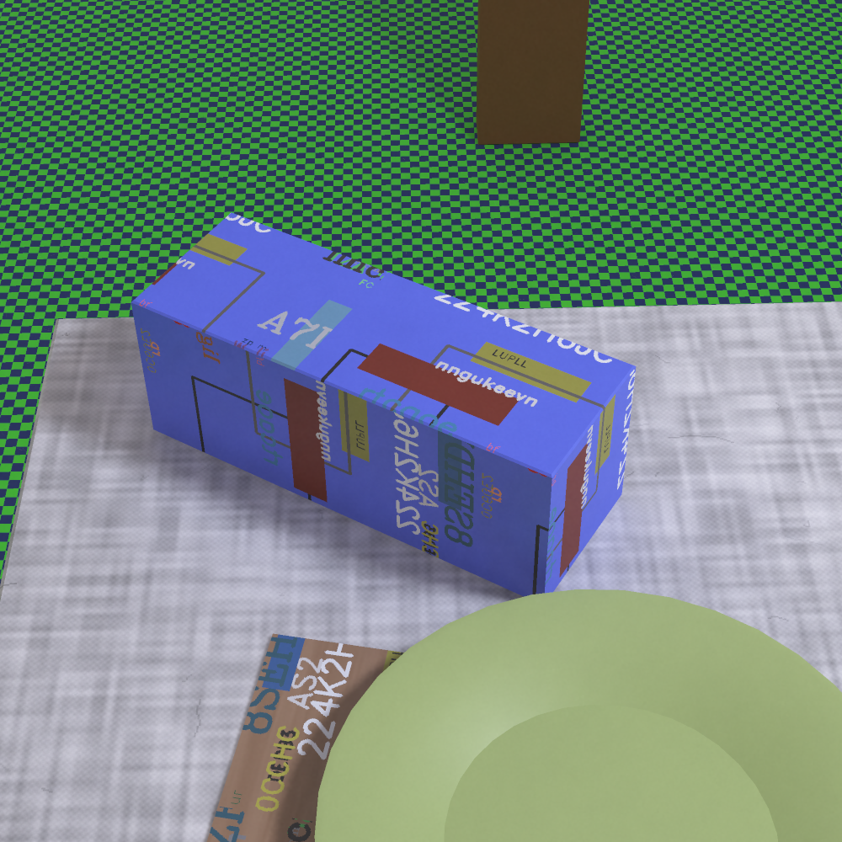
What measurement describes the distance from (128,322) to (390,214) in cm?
158.5

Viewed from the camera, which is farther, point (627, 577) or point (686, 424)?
point (686, 424)

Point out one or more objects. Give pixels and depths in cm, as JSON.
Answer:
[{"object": "box", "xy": [387, 402], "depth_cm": 60.2}]

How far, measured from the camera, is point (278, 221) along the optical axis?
2.30 metres

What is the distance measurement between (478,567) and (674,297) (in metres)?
1.59

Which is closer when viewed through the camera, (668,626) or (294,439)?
(668,626)

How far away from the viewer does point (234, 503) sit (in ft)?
2.18

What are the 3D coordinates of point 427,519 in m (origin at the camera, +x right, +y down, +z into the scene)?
(0.002, 0.038, 0.629)

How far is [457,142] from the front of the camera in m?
2.43

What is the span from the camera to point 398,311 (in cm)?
63.8

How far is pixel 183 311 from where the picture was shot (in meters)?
0.64

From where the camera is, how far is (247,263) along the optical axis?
66.0cm

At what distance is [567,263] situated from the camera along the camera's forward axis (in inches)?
87.60

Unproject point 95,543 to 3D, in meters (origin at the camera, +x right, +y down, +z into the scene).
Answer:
(-0.130, 0.049, 0.650)

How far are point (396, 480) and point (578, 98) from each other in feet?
5.99

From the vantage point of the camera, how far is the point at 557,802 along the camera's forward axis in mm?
557

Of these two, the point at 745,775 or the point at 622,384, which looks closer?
the point at 745,775

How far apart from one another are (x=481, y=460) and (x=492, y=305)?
5.204ft
